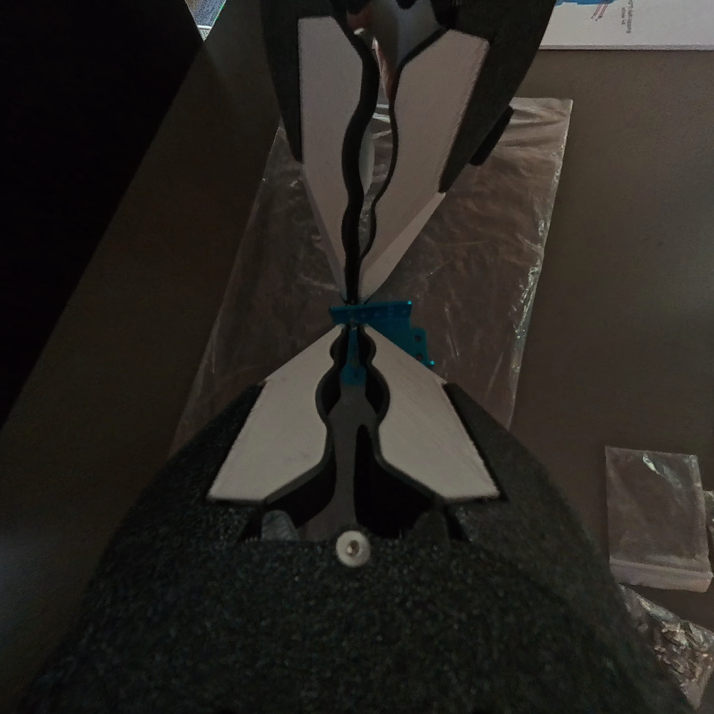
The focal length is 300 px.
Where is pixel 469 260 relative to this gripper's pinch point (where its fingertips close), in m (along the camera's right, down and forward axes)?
(0.066, -0.040, 0.020)

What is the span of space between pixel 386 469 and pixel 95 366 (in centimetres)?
20.8

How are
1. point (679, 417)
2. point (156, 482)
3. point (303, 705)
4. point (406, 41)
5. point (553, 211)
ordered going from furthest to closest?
point (553, 211)
point (679, 417)
point (406, 41)
point (156, 482)
point (303, 705)

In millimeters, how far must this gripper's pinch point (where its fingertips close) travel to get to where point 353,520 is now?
100

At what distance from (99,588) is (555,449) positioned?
0.574ft

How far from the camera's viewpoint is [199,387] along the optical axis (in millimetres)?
177

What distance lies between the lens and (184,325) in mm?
185

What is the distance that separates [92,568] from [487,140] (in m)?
0.292

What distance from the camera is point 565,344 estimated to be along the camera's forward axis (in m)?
0.159

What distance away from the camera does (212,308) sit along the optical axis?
0.607 feet

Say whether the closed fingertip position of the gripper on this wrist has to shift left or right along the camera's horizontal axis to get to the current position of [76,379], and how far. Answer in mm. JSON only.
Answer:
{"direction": "left", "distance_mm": 174}

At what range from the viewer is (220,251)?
19.1 cm

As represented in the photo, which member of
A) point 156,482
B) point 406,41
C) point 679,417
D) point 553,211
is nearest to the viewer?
point 156,482

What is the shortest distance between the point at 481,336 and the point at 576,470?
80 mm

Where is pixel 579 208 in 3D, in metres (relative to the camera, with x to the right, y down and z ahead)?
(0.126, -0.084, 0.169)

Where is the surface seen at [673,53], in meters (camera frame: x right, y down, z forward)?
(0.187, -0.180, 0.177)

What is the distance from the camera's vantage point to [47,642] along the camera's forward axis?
16.2cm

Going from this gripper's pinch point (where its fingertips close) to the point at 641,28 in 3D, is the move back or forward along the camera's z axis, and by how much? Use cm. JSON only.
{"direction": "forward", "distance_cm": 2.9}

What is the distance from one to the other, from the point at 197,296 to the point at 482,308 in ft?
0.561

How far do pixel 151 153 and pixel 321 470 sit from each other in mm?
258

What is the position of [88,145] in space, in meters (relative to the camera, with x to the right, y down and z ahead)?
(-0.160, -0.126, 0.179)

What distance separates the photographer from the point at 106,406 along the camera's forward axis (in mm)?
182

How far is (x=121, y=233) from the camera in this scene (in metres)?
0.201

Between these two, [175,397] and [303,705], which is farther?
[175,397]

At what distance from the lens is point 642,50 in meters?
0.180

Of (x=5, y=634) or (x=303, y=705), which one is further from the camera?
(x=5, y=634)

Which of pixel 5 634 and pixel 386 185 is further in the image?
pixel 5 634
